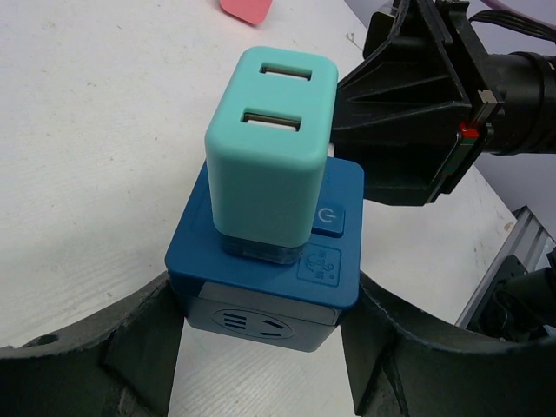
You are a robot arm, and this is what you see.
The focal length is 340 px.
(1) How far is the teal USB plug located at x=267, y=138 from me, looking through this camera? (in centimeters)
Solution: around 6.9cm
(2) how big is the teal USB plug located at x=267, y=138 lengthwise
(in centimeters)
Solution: around 5.6cm
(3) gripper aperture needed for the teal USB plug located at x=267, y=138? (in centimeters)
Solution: around 2.5cm
